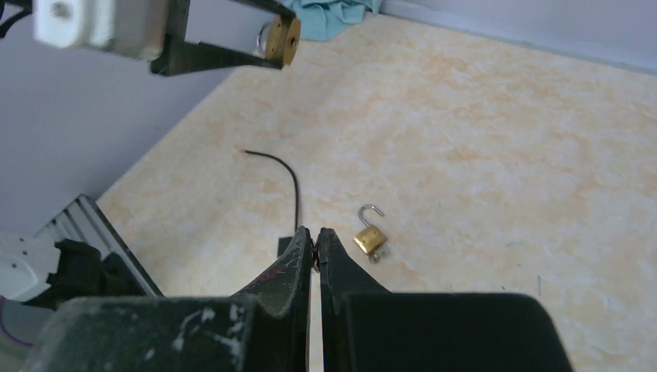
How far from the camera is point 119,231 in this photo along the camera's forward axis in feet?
2.06

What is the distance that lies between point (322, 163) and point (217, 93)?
357mm

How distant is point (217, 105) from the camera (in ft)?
2.44

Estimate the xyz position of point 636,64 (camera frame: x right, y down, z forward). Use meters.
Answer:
(0.469, -0.188, 0.505)

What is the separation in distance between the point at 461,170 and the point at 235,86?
0.53m

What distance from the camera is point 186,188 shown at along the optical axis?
635 mm

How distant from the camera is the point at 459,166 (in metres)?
0.50

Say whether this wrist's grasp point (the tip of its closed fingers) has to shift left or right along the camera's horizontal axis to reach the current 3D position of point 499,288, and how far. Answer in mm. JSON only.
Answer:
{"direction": "right", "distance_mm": 209}

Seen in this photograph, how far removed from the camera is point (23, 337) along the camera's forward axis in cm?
54.2

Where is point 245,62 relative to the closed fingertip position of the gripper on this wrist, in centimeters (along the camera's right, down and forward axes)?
(-5.8, -11.4, 10.0)

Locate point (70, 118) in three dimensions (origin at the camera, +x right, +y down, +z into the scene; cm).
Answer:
(-49.7, -13.5, 63.6)

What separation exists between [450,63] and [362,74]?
0.17 metres

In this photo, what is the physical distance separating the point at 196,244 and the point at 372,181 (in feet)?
1.02

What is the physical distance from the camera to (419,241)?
1.497 feet

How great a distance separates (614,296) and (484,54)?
1.409 ft

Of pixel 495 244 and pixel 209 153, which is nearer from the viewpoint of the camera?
pixel 495 244

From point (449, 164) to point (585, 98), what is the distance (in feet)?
0.74

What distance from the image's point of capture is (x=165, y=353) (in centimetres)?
3.0

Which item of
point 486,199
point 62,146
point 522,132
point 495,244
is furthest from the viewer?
point 62,146

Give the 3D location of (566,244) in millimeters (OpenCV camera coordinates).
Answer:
(290, 68, 403)

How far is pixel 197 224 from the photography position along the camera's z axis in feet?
1.91

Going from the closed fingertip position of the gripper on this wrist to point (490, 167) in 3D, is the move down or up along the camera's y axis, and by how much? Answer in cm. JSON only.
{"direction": "up", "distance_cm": 5.0}

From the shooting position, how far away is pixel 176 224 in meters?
0.60

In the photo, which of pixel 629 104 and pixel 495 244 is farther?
pixel 629 104

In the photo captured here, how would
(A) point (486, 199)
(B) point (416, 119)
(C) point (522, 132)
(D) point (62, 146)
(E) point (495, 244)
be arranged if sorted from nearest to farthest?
(E) point (495, 244) → (A) point (486, 199) → (C) point (522, 132) → (B) point (416, 119) → (D) point (62, 146)

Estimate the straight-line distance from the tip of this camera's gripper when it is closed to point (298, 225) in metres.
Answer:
0.38

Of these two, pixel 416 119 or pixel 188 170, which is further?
pixel 188 170
